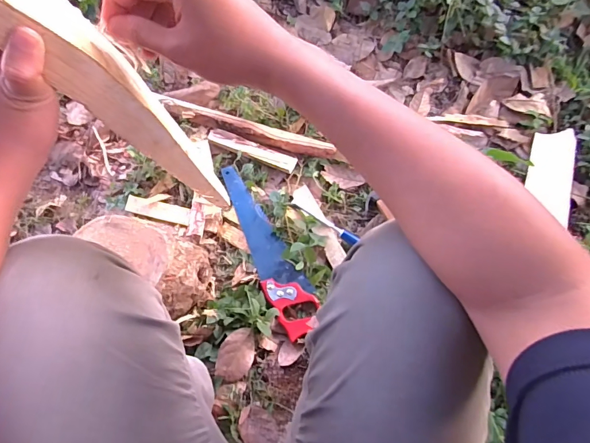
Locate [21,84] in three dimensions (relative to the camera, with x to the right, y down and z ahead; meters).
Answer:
(-0.185, -0.093, 0.263)

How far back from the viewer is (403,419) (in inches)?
11.07

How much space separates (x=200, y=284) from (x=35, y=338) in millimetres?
432

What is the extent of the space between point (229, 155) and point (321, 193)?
234mm

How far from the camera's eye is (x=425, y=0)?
38.25 inches

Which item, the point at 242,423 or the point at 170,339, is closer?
the point at 170,339

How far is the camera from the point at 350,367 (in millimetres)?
304

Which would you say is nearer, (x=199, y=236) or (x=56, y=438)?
(x=56, y=438)

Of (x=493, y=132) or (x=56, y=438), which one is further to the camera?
(x=493, y=132)

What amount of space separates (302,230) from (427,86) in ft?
1.699

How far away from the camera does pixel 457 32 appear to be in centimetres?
99.0

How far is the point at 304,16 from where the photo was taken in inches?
40.99

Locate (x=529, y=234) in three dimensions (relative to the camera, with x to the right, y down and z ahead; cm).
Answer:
(13.9, 0.8, 23.0)

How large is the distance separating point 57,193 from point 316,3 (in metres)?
0.825

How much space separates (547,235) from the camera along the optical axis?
0.230 meters

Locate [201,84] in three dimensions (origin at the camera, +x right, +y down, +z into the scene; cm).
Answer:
(-23.1, -33.6, 95.6)

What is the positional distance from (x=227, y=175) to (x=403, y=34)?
57.8 cm

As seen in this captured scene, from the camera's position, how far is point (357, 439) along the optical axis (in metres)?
0.306

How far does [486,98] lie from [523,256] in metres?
0.886

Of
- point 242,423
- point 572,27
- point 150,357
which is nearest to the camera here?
point 150,357

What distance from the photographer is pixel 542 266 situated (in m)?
0.225

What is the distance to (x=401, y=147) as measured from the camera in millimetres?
257

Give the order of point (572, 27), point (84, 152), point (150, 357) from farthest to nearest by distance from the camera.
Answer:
point (572, 27) > point (84, 152) > point (150, 357)
